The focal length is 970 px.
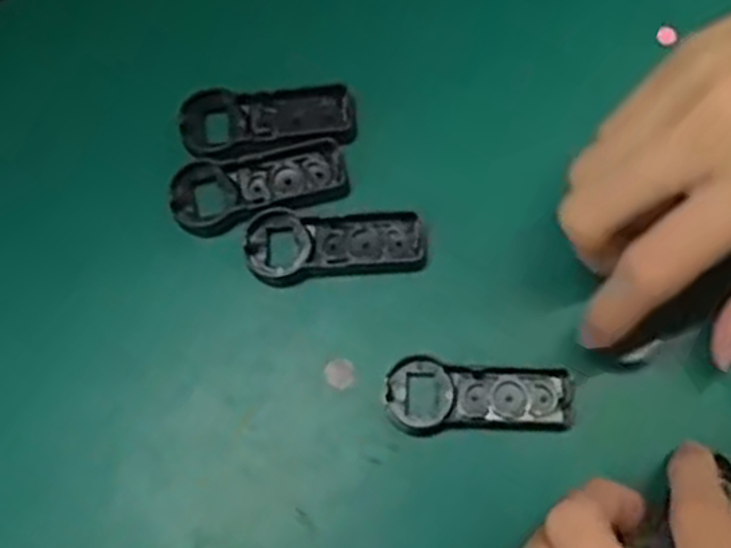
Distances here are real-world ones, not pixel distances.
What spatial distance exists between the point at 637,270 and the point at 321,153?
0.374ft

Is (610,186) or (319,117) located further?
(319,117)

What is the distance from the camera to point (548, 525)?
24.0 centimetres

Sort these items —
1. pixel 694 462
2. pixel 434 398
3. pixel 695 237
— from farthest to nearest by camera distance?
pixel 434 398 → pixel 694 462 → pixel 695 237

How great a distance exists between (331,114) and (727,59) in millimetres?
127

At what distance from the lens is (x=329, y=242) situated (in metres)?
0.302

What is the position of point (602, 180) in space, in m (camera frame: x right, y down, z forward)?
(0.062, -0.025, 0.253)

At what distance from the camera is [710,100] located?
23.6 cm

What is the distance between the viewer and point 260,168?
309mm

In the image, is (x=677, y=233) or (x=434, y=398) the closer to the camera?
(x=677, y=233)

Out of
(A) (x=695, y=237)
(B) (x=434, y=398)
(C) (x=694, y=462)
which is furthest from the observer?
(B) (x=434, y=398)

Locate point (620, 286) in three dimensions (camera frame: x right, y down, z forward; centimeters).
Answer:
(6.5, 0.3, 24.6)

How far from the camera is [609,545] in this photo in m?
0.236

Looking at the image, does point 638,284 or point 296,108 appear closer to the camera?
point 638,284

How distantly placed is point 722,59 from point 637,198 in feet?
0.132

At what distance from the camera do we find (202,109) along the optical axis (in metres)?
0.315

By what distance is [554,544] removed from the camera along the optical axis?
237 millimetres

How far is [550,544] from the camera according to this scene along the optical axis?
0.778 ft

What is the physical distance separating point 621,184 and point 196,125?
0.457 feet

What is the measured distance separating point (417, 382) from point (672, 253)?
89mm

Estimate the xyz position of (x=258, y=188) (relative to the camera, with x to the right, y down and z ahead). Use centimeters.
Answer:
(-3.4, -2.7, 31.1)

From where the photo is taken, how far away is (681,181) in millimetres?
240
